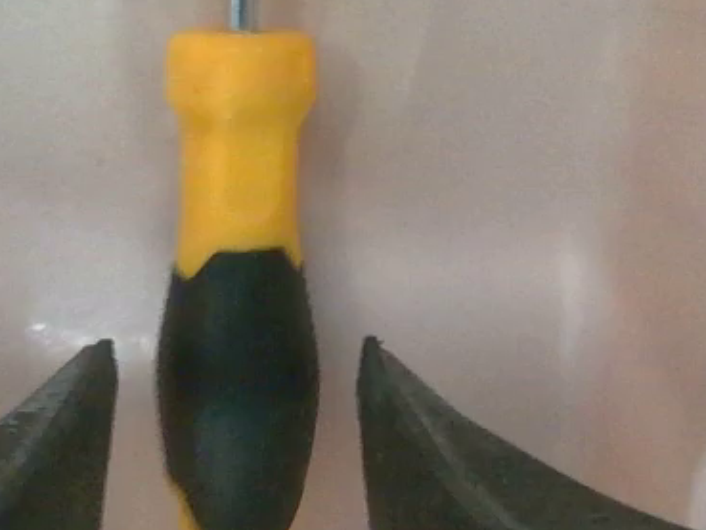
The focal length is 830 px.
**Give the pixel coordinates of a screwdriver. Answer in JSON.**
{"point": [242, 287]}

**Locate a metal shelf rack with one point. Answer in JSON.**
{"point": null}

